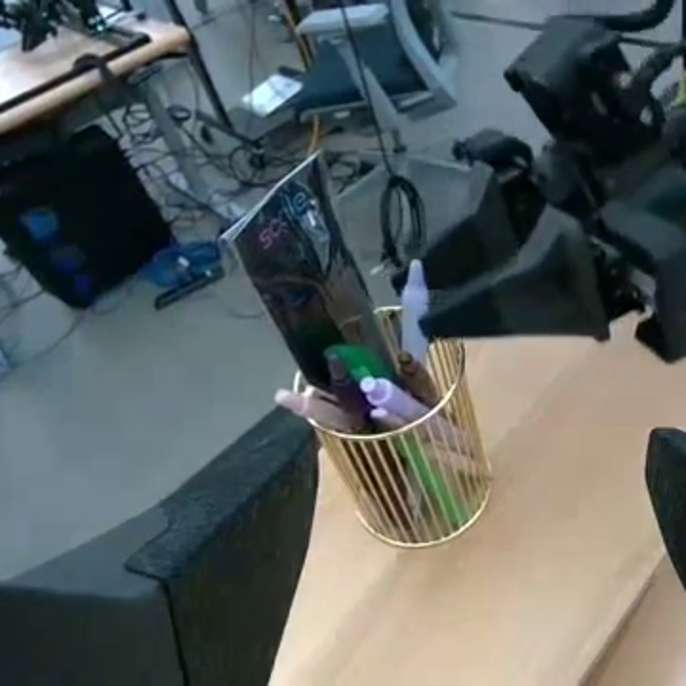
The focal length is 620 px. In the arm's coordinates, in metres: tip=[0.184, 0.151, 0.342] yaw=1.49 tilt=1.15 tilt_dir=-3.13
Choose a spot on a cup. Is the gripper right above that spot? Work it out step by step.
Cup: at (404, 458)
Spot straight below the gripper: below the image
Gap right in the image ~ -0.049 m
Gap up in the image ~ 0.101 m
Image right, in the arm's axes = (cos(yaw), sin(yaw)) = (cos(1.49), sin(1.49)) = (0.081, 0.997)
Image up, in the arm's axes = (-sin(yaw), cos(yaw)) = (-0.997, 0.081)
Move = gap right * image right + gap up * image up = -0.049 * (0.081, 0.997) + 0.101 * (-0.997, 0.081) = (-0.105, -0.041) m
Target = tip + move = (0.184, 0.151) + (-0.105, -0.041) = (0.079, 0.110) m
Length of the move = sqrt((-0.105)**2 + (-0.041)**2) = 0.113 m
Lined up (within 0.02 m)? 0.113 >= 0.02, so no
